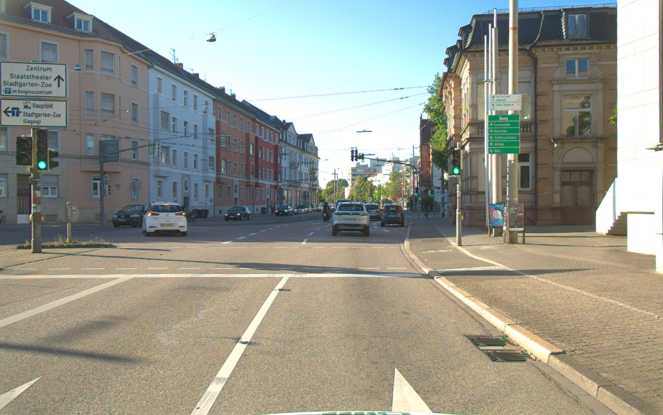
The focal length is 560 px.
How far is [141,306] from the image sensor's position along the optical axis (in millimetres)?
8050

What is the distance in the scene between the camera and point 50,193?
4504 cm

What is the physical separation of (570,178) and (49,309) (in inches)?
1204

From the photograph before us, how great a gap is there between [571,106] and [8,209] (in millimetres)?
42452

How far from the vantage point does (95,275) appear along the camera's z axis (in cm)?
1115

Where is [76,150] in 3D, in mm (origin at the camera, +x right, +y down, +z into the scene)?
(-21693, -4233, 46525)

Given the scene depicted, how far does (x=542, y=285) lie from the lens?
31.9 ft

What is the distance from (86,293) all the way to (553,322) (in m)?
7.10

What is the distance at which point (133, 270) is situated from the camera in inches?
473

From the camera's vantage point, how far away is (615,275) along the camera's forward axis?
10402 millimetres

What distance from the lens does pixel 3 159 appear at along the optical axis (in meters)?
42.4

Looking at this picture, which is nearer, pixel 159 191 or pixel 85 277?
pixel 85 277

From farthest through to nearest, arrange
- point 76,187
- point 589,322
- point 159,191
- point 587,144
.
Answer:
1. point 159,191
2. point 76,187
3. point 587,144
4. point 589,322

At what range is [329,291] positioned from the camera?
31.6 ft

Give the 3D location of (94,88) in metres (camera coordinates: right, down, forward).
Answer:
(-20.38, -9.29, 46.94)

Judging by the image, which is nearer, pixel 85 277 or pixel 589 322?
pixel 589 322

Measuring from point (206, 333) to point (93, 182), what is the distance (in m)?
45.5

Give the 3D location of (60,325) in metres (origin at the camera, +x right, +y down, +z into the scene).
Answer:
(-3.40, 1.42, 6.86)

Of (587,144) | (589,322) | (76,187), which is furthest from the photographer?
(76,187)

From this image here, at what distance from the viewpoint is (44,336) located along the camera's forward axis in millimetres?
6245

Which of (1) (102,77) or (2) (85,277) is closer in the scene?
(2) (85,277)

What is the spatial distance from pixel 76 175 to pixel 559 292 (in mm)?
45603

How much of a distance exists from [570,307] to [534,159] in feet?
87.9
